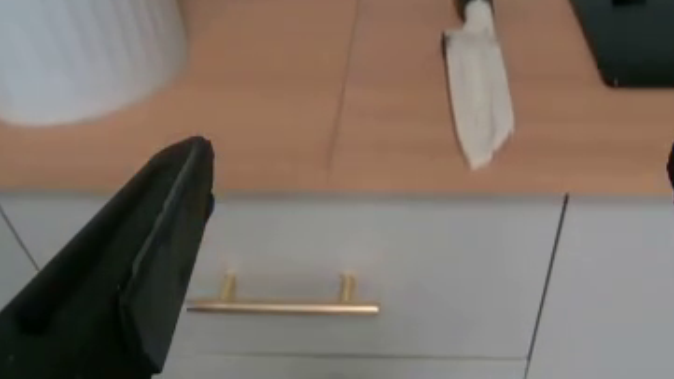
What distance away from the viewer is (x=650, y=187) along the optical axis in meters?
0.388

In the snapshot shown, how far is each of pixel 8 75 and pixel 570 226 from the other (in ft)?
1.312

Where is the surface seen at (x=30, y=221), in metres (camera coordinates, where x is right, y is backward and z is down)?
(-0.217, -0.463, 0.022)

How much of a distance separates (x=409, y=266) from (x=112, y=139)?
0.236 meters

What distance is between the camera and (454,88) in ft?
1.453

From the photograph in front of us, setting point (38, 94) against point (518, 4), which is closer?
point (38, 94)

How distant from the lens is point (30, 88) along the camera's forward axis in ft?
1.404

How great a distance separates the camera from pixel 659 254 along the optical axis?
454mm

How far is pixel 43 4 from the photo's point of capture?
0.392m

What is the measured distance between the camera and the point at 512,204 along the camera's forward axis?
42.4 centimetres

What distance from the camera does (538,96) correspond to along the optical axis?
449mm

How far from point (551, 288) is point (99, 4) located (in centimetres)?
39.8

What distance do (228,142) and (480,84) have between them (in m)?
0.184

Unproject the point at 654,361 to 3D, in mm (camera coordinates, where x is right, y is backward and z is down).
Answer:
(309, -575, 168)

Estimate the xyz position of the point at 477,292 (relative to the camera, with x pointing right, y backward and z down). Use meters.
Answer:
(0.117, -0.507, 0.086)

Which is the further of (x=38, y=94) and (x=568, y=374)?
(x=568, y=374)

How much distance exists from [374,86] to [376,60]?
0.038 m

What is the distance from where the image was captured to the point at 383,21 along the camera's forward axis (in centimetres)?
54.4

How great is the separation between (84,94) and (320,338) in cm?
28.9

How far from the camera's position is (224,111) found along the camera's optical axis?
17.93 inches
